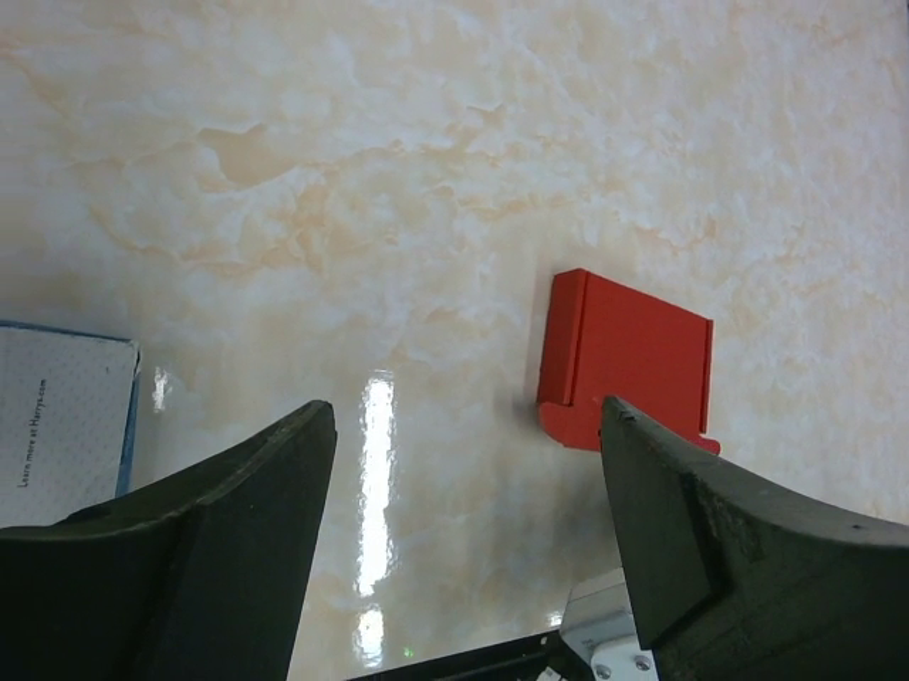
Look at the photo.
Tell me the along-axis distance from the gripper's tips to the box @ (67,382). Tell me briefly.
2.6 cm from the fingertips.
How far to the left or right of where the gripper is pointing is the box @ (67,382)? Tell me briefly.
13.4 cm to the left or so.
